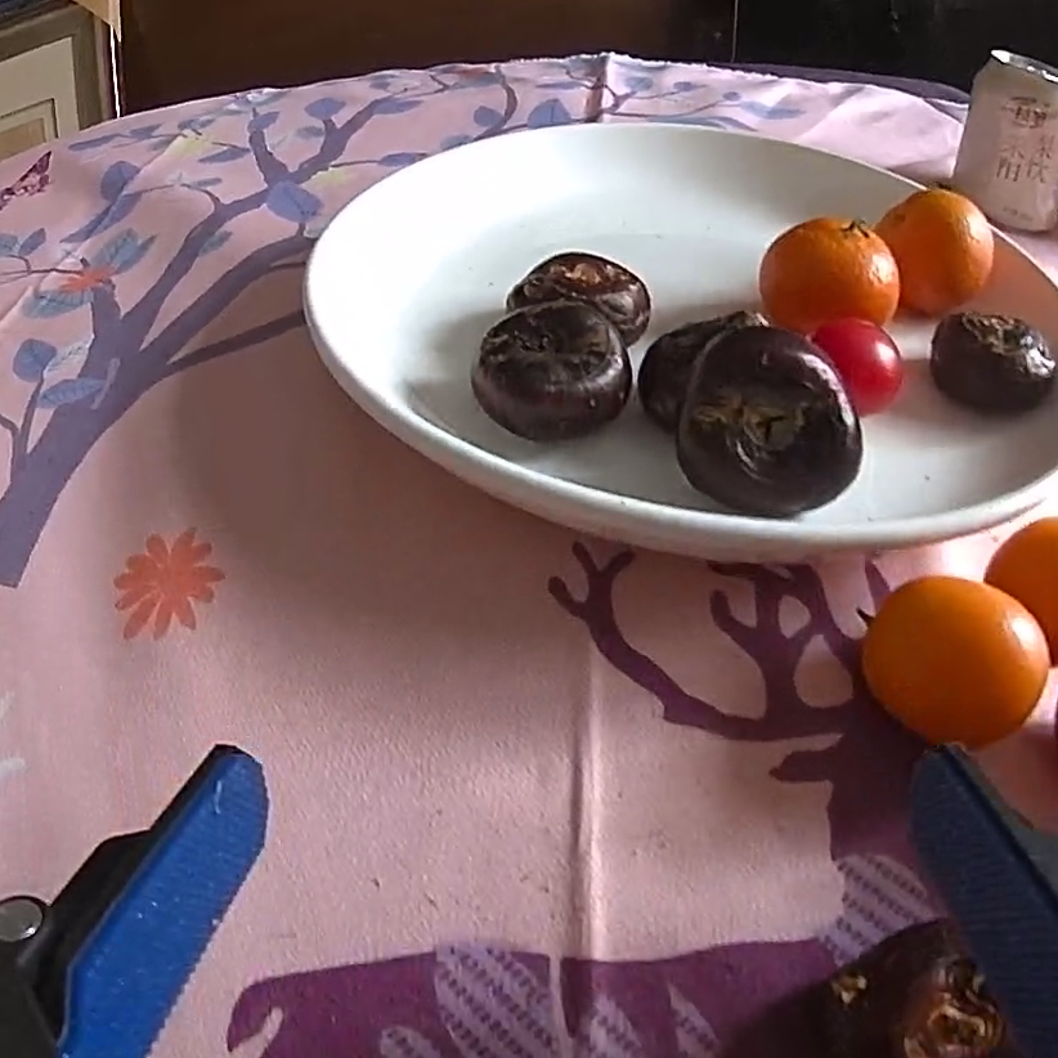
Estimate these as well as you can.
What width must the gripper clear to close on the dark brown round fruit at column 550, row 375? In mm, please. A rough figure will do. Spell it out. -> Forty millimetres
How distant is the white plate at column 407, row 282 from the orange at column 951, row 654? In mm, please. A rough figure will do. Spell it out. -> Two hundred three millimetres
